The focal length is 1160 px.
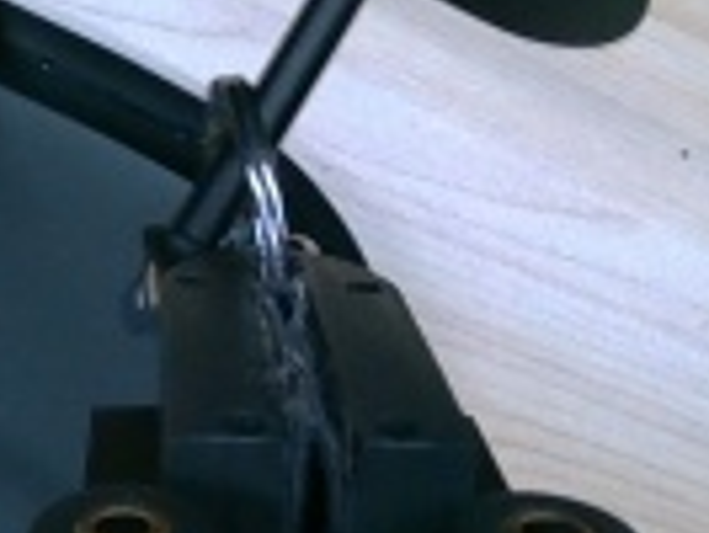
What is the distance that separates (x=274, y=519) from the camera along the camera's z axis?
8.2 cm

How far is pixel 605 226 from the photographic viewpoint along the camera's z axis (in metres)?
0.315

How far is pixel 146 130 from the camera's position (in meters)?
0.295

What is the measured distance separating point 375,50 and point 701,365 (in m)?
0.117

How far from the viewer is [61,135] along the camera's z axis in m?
0.293

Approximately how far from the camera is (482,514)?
8.0 cm

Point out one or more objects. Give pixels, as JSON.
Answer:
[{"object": "small metal key ring", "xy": [258, 205]}, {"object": "outermost peg", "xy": [301, 71]}]

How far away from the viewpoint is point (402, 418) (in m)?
0.083

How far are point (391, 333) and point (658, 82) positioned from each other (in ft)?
0.805

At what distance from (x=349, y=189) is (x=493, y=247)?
0.131ft

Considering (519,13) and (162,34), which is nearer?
(519,13)

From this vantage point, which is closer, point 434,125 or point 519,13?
point 519,13

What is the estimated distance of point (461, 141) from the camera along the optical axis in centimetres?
31.3

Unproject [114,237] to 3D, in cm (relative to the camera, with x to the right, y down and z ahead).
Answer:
(-6.2, -0.8, 29.2)

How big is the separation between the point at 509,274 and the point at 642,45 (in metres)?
0.073

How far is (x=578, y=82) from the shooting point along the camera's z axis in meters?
0.321

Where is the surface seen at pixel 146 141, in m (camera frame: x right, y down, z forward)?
(-0.054, -0.032, 0.295)
